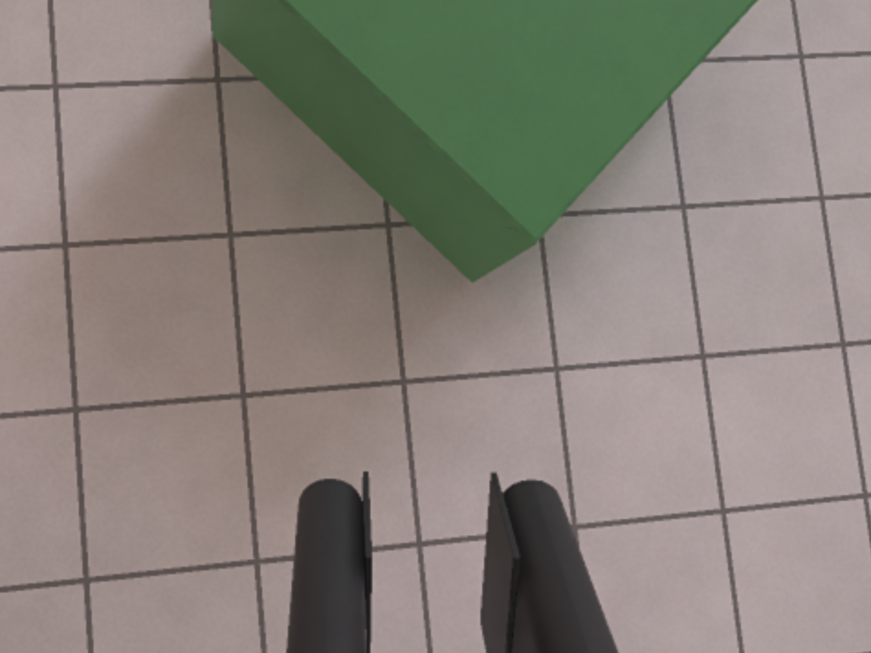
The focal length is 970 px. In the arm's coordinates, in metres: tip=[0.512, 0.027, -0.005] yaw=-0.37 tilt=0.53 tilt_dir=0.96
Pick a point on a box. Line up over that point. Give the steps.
Box: pixel (490, 32)
Where the gripper would land: (336, 504)
Error right in the picture: about 0.021 m
Error up in the picture: about 0.083 m
Picture right, in the arm's axes = (cos(yaw), sin(yaw)) = (cos(-0.37), sin(-0.37)) = (0.932, -0.362)
Picture up, in the arm's axes = (-sin(yaw), cos(yaw)) = (0.362, 0.932)
Move = error right * picture right + error up * picture up = 0.021 * (0.932, -0.362) + 0.083 * (0.362, 0.932) = (0.050, 0.070) m
Target = tip + move = (0.512, 0.027) + (0.050, 0.070) = (0.562, 0.097) m
Length of the move = sqrt(0.050^2 + 0.070^2) = 0.086 m
Lined up to begin with (within 0.02 m)? 0.086 >= 0.02, so no
